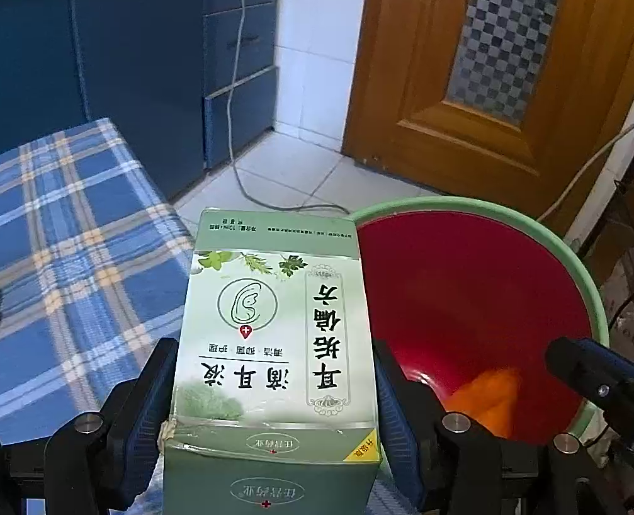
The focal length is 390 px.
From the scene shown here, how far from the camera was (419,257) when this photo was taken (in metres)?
0.36

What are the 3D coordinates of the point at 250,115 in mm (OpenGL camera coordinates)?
(-219, 478, -1234)

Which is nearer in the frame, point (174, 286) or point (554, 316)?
point (174, 286)

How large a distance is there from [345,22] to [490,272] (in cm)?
104.5

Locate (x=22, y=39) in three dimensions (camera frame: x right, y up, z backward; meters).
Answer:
(-0.474, 0.360, -0.426)

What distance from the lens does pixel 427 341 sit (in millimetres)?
450

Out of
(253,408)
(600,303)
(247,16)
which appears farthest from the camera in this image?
(247,16)

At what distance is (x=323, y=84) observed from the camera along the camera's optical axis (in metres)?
1.25

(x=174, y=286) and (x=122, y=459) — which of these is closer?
(x=122, y=459)

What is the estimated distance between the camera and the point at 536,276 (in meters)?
0.31

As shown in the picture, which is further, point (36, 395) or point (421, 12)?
point (421, 12)

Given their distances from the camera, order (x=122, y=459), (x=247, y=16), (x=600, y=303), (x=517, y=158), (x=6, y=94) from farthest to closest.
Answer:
1. (x=517, y=158)
2. (x=247, y=16)
3. (x=6, y=94)
4. (x=600, y=303)
5. (x=122, y=459)

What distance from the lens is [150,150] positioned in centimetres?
87.4

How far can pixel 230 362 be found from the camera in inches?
3.96

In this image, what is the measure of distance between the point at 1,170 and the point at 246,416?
1.109ft

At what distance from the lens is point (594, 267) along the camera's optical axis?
52.0 cm

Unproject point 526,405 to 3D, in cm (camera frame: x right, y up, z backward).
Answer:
(19.8, -13.7, -30.7)

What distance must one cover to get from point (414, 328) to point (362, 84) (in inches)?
36.50

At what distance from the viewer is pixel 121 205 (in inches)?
9.74

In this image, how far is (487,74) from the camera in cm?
97.0

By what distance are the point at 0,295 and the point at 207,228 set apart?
0.551 ft

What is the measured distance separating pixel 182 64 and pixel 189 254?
31.99 inches

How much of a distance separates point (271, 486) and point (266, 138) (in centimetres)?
141.0
